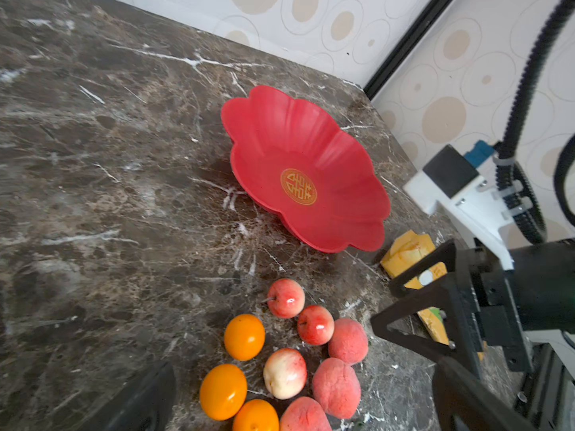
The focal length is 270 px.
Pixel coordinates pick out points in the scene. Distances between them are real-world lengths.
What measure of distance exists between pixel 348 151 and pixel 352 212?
0.102m

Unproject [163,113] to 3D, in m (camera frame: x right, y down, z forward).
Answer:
(-0.147, -0.114, 0.329)

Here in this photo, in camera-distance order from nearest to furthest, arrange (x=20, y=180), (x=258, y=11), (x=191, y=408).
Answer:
(x=191, y=408), (x=20, y=180), (x=258, y=11)

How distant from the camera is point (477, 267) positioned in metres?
0.181

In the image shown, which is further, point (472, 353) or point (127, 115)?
point (127, 115)

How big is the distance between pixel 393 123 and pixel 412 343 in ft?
2.274

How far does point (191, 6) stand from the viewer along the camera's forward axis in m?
0.458

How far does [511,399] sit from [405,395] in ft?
0.782

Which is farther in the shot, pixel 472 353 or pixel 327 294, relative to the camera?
pixel 327 294

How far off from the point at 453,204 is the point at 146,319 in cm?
24.5

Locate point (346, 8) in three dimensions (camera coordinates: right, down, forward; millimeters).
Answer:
(128, -415, 576)

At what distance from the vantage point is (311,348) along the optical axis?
0.263 meters

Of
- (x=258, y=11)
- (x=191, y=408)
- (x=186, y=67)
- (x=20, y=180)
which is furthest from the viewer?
(x=258, y=11)

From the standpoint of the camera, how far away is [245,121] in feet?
1.126

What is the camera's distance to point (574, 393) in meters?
0.477

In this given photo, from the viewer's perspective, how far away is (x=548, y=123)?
0.513m

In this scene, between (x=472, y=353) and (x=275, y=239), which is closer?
(x=472, y=353)

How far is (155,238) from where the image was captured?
0.806 feet

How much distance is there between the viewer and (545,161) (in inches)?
20.48

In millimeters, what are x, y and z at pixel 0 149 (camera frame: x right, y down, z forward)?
(-225, -49, 224)

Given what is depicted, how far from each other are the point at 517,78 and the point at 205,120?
2.112 feet

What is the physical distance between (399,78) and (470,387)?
825 millimetres

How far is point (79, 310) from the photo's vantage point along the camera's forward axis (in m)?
0.193
